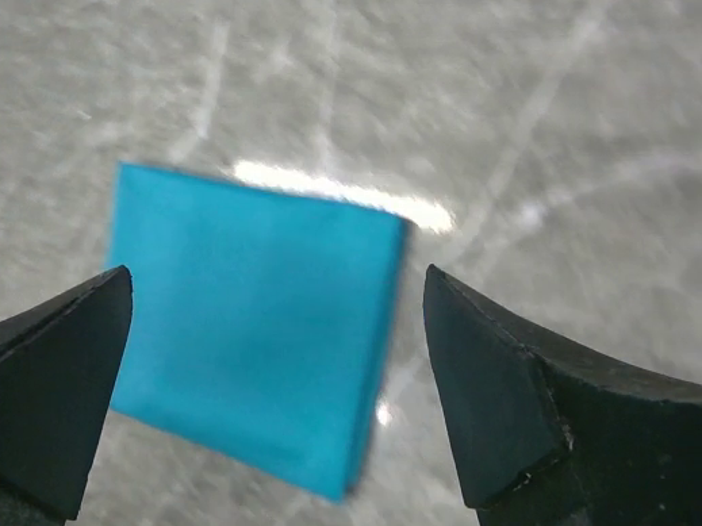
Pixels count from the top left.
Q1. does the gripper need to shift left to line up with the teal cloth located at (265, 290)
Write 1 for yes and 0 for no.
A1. 1

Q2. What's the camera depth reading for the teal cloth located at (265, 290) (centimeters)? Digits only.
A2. 39.1

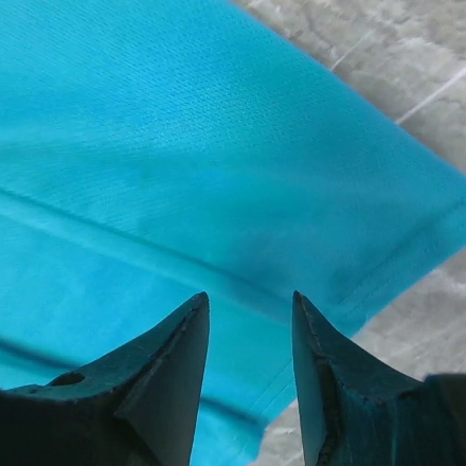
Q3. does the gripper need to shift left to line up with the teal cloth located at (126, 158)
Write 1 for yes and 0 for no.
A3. 1

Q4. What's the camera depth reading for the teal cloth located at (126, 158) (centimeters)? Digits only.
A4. 14.9

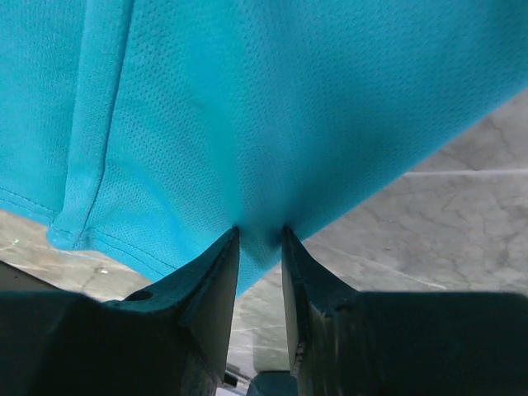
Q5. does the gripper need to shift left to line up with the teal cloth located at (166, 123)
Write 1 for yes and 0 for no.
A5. 1

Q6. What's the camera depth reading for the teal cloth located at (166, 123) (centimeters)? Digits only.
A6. 10.8

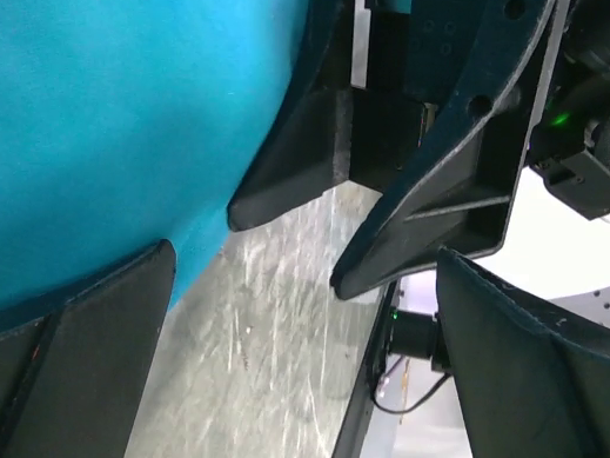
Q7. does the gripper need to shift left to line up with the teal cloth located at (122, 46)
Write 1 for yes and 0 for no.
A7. 1

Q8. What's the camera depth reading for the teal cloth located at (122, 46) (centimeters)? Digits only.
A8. 12.1

